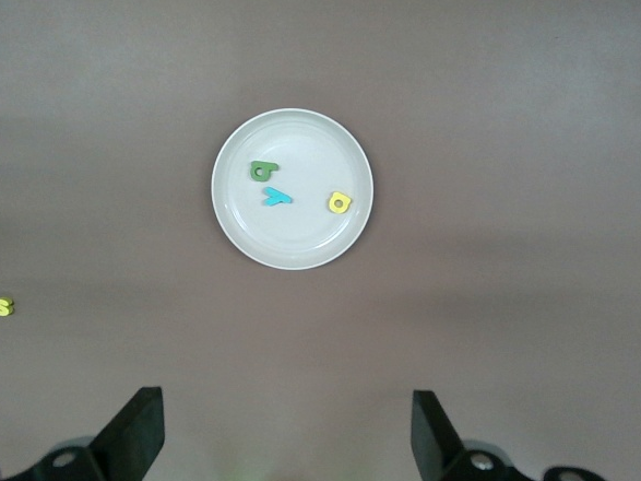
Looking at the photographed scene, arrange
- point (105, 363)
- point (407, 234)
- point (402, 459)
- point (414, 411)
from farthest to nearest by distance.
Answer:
1. point (402, 459)
2. point (105, 363)
3. point (407, 234)
4. point (414, 411)

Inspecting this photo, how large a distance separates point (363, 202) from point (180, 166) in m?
0.235

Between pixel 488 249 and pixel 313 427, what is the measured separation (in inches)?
14.33

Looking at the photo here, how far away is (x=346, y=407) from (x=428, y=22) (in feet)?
1.728

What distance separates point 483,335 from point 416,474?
253 millimetres

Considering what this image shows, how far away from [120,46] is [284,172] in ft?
0.796

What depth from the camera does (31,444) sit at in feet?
2.080

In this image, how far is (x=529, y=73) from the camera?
51.2 cm

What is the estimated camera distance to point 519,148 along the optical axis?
534mm

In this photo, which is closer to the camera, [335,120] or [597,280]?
[335,120]

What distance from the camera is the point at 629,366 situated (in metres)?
0.610

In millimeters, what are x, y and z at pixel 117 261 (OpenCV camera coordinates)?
(-273, 29, 564)

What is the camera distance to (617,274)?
576mm

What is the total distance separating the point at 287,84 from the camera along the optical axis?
513 millimetres

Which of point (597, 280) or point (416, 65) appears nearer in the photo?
point (416, 65)

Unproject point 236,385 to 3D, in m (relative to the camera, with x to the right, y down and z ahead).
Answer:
(-0.123, 0.211, 0.612)

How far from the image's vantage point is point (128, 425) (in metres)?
0.122

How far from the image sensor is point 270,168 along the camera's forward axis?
1.733ft

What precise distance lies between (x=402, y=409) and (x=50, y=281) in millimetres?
530

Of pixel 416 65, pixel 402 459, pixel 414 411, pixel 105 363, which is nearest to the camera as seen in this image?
pixel 414 411

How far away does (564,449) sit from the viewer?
0.644 metres

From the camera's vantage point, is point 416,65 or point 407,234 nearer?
point 416,65

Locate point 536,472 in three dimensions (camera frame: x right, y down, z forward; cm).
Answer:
(33.9, 36.4, 65.3)
